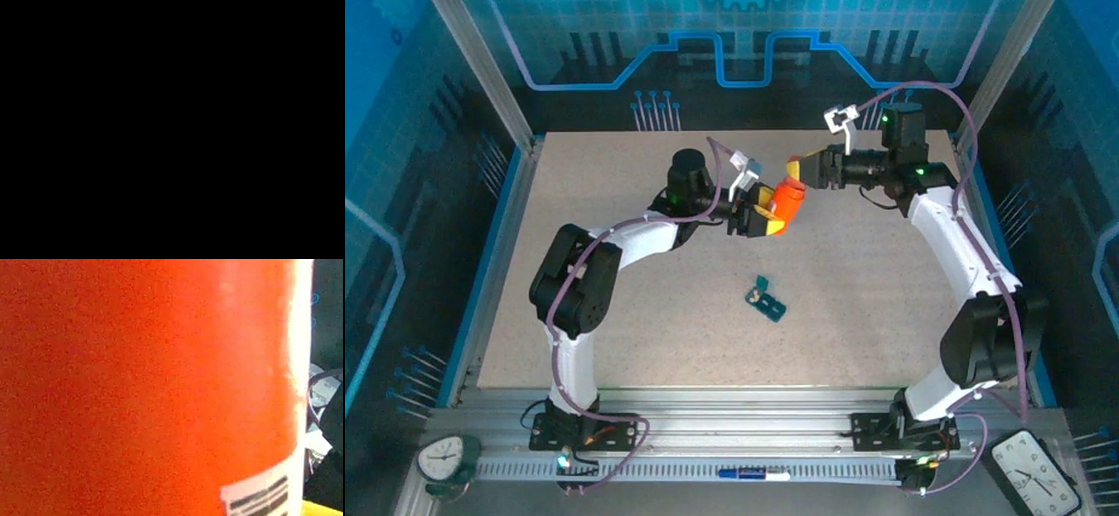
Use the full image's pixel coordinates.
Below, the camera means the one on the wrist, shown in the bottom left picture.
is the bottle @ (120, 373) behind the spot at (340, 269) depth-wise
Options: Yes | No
No
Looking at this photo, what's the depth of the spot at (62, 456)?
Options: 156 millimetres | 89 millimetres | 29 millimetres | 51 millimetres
51 millimetres
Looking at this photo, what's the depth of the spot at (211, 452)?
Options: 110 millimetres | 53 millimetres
53 millimetres
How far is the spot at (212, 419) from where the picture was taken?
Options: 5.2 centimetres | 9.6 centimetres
5.2 centimetres
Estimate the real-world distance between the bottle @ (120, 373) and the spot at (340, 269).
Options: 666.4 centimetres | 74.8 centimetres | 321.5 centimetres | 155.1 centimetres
74.8 centimetres
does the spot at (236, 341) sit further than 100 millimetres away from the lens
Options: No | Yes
No
